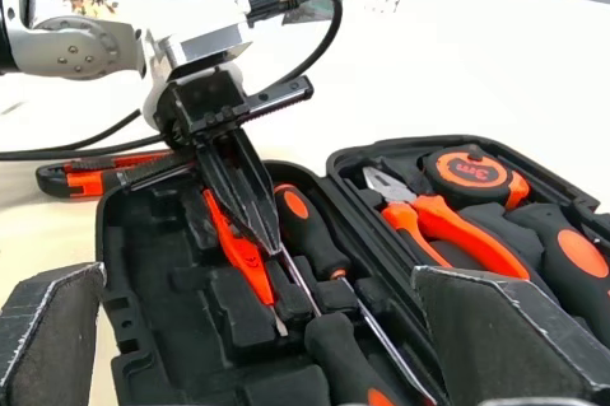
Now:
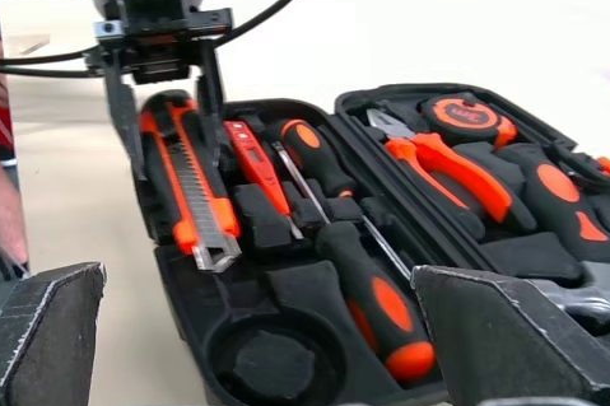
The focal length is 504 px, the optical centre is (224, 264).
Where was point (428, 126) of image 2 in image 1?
[431, 186]
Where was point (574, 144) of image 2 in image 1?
[597, 203]
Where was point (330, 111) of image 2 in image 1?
[321, 173]
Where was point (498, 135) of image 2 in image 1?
[510, 194]
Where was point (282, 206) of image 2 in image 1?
[265, 294]
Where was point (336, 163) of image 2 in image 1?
[328, 236]
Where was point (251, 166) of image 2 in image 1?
[231, 243]
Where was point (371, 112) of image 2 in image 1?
[367, 171]
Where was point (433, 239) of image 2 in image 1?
hidden
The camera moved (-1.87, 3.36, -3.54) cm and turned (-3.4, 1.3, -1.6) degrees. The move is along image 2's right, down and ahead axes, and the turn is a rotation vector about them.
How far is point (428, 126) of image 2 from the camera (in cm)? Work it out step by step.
Same point in image 1: (431, 186)
Lens distortion: small
With the camera's turn undone = (431, 186) rotated by (3.4, -1.3, 1.6) degrees = (422, 162)
Parallax in y = 162 - 126 = 36 px
Pixels from centre = 162 - 264 = -102 px
Depth = (focal length * move down - pixels from centre * move ahead) / parallax = (504 * 3.36 - (-102) * (-3.54)) / 36 = (1693.44 - 361.08) / 36 = 1332.36 / 36 = 37.0 cm
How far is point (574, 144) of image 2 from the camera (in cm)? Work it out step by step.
Same point in image 1: (597, 203)
Lens distortion: too large to triangulate
Depth ~ 34.0 cm
